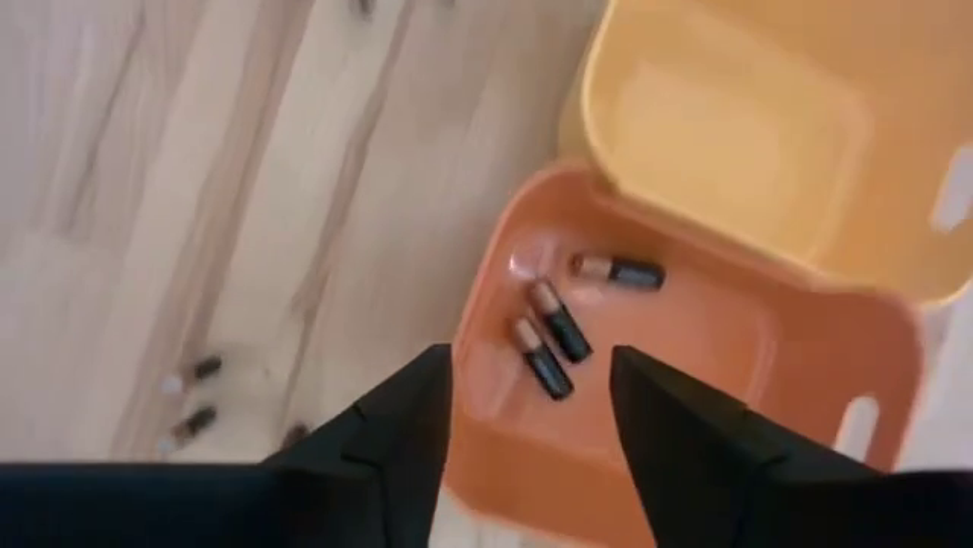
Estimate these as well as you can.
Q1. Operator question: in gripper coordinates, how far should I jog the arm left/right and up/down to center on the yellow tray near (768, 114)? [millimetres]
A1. To center the yellow tray near (768, 114) on the tool axis, the gripper moves 149 millimetres to the right and 45 millimetres up.

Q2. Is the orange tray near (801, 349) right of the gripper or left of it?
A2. Right, judging by the image.

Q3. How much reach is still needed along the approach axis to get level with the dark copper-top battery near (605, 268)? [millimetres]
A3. 143 millimetres forward.

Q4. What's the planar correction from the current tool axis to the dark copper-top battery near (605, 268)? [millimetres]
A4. The in-plane displacement from the gripper axis to the dark copper-top battery near (605, 268) amounts to 49 millimetres to the right and 29 millimetres down.

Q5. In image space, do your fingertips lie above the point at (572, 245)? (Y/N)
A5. N.

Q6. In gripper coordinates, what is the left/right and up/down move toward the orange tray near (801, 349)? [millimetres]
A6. The in-plane displacement from the gripper axis to the orange tray near (801, 349) amounts to 156 millimetres to the right and 71 millimetres down.

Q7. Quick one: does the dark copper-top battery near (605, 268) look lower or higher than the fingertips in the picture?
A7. In the picture, the dark copper-top battery near (605, 268) appears higher than the fingertips.

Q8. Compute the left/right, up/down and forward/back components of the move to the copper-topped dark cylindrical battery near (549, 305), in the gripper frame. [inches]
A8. Move 0.8 inches to the right, 1.8 inches down and 5.4 inches forward.

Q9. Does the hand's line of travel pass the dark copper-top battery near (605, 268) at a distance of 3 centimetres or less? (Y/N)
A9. N.

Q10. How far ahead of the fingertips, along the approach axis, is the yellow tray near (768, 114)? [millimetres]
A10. Looks like 199 millimetres.

